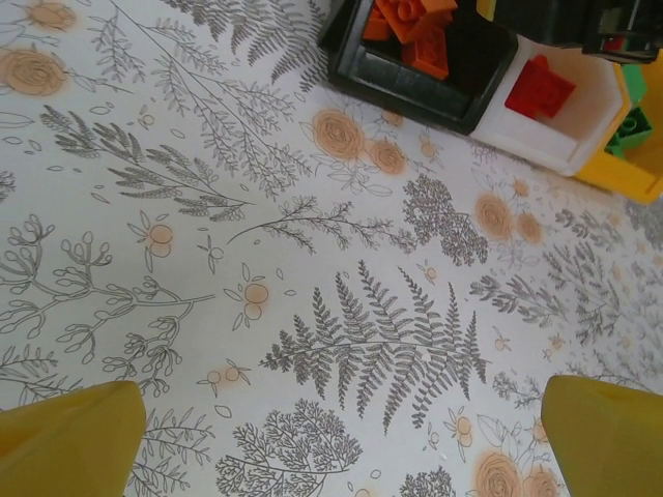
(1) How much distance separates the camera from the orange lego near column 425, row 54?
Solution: It's roughly 31.5 centimetres from the lens.
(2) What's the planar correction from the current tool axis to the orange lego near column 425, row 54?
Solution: Slide 6.8 centimetres to the right and 7.2 centimetres up.
